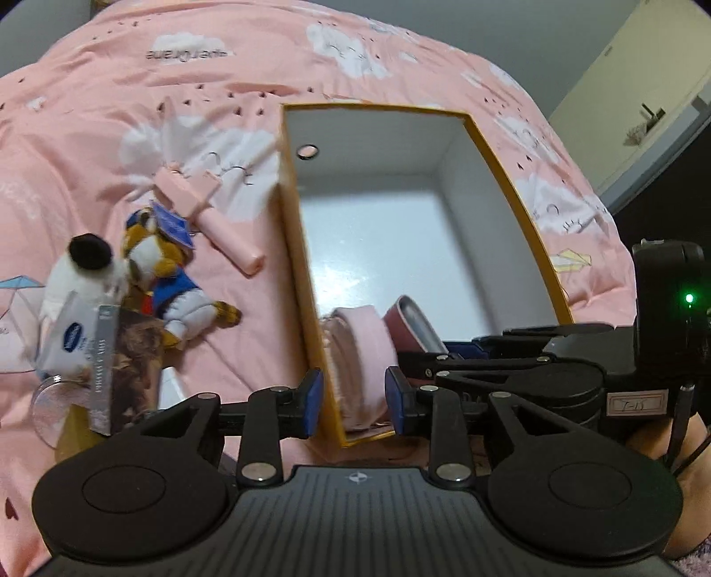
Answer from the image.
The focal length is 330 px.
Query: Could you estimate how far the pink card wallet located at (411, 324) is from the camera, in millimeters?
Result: Along the camera's viewing axis, the pink card wallet located at (411, 324) is 229 millimeters out.
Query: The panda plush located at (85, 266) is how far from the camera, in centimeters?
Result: Relative to the camera, the panda plush located at (85, 266) sits at a depth of 18.3 centimeters.
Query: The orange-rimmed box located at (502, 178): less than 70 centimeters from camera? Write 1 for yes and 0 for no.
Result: 1
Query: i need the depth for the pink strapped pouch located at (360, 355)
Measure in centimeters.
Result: Seen from the camera, the pink strapped pouch located at (360, 355) lies at a depth of 20.2 centimeters.
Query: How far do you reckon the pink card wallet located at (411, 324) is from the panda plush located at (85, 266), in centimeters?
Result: As the crow flies, the pink card wallet located at (411, 324) to the panda plush located at (85, 266) is 24.7 centimeters.
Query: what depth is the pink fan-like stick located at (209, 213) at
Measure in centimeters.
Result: From the viewpoint of this photo, the pink fan-like stick located at (209, 213) is 32.0 centimeters away.
